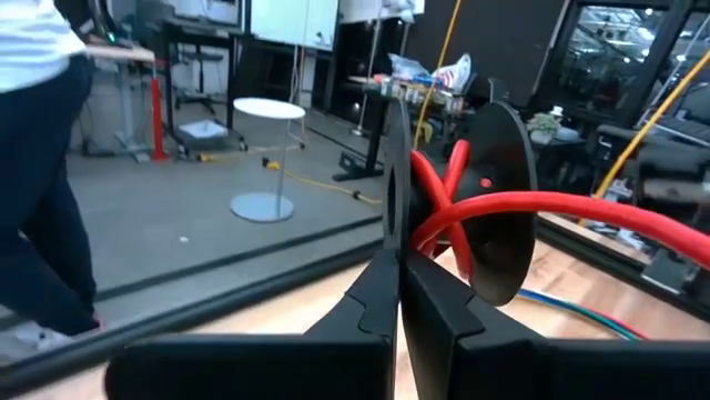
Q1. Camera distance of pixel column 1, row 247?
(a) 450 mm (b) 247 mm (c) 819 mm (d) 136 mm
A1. (c)

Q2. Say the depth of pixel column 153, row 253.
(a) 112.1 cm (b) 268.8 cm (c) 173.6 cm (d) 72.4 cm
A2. (c)

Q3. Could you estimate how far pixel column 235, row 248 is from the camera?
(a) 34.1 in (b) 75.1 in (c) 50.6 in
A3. (b)

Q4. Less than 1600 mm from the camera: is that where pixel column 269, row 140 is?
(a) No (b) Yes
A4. (a)

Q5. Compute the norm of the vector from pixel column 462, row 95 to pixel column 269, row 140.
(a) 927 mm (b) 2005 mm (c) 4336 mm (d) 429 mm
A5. (b)

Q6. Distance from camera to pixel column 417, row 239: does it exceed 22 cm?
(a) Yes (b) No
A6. (b)

